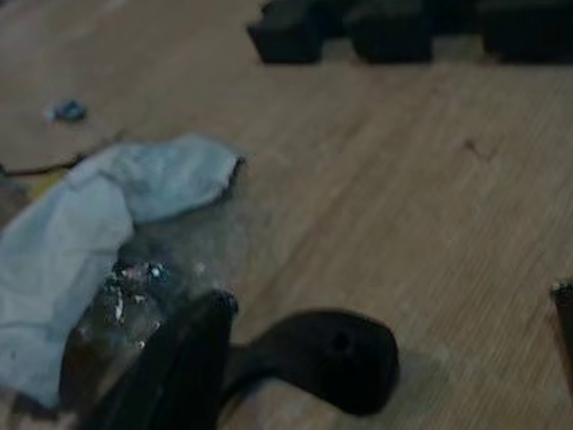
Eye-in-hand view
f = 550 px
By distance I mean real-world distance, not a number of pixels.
How far would I have to move to get from pixel (268,105) to pixel (217,378) in a straight line? A rough figure will do. Use a full sentence. The straight-line distance between pixel (268,105) and pixel (217,378) is 0.21 m.
Do you have the crumpled tissue in sight? (yes/no) Yes.
